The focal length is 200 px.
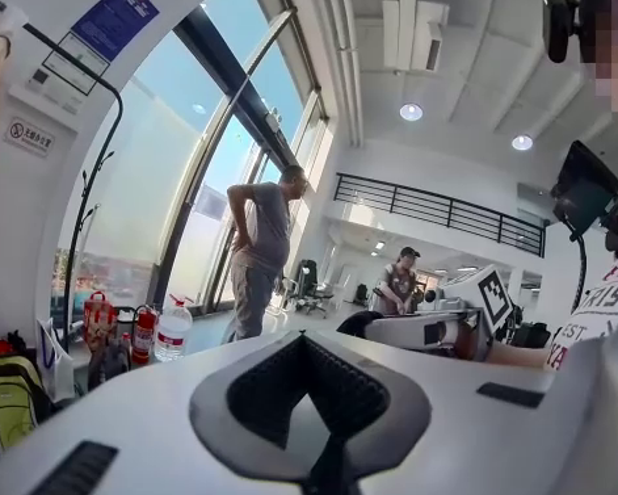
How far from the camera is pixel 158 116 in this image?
43.45 inches

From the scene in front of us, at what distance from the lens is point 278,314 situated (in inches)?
139.27

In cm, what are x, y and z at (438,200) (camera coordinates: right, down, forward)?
(318.1, -112.1, 429.2)

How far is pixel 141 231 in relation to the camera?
1.302 metres

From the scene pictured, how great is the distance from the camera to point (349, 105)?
3.708 metres

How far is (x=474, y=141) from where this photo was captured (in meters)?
4.080

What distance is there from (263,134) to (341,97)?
253.0 centimetres

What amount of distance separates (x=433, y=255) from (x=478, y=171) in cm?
254.2

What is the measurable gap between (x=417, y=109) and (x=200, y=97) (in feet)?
13.911

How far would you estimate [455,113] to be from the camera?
3.916m

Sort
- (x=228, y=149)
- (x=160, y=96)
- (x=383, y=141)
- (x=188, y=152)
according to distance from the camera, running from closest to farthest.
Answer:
(x=160, y=96) → (x=188, y=152) → (x=228, y=149) → (x=383, y=141)

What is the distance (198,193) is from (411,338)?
6.636ft

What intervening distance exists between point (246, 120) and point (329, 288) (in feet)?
13.638

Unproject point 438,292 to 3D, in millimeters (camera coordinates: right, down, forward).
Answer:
(167, 59, 229)

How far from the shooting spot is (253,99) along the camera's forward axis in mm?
1810

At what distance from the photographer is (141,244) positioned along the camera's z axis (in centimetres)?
133.0

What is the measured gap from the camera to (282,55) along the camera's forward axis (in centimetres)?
216.5

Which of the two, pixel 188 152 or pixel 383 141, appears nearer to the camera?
pixel 188 152

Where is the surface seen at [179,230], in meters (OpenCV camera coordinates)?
(-1.171, -0.145, 1.576)

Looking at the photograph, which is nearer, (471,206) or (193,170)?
(193,170)

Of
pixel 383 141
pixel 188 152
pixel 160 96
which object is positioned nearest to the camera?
pixel 160 96

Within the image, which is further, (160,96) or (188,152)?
(188,152)

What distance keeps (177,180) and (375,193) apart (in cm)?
429.8
